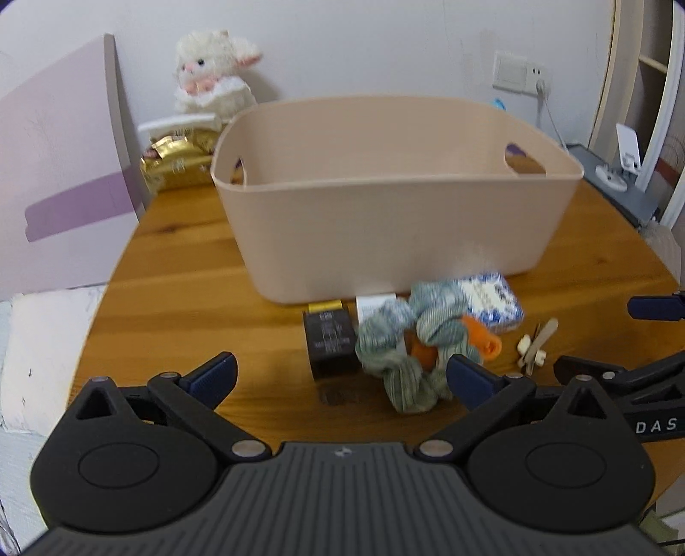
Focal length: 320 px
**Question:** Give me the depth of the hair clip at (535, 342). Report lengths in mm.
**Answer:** About 212mm from the camera.

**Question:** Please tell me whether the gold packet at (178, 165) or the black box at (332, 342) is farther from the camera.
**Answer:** I think the gold packet.

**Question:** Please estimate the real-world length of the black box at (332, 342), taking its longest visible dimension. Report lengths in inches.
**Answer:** 1.7in end to end.

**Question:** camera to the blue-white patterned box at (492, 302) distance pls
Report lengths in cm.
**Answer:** It's 22.8cm away.

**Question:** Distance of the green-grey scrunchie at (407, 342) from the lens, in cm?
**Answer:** It's about 19.4cm away.

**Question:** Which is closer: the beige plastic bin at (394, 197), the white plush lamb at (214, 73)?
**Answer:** The beige plastic bin is in front.

